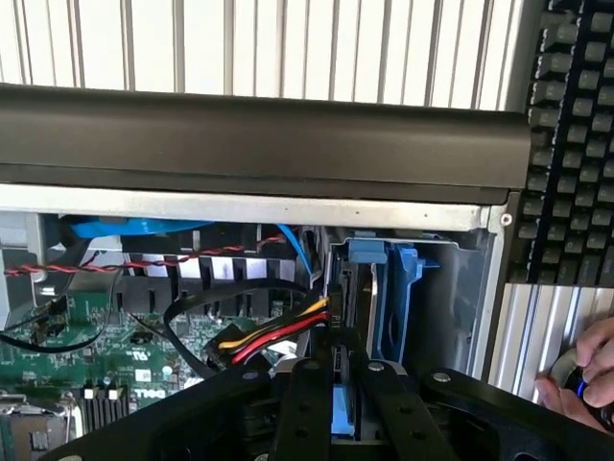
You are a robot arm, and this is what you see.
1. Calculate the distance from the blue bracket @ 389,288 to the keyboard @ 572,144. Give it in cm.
~19.3 centimetres
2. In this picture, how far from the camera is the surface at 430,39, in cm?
~30.5 centimetres
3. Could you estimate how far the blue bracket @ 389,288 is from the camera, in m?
~0.229 metres
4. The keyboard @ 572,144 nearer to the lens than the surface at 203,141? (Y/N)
N
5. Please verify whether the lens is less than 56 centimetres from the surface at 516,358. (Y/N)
Y
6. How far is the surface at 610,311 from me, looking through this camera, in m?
~0.356 metres
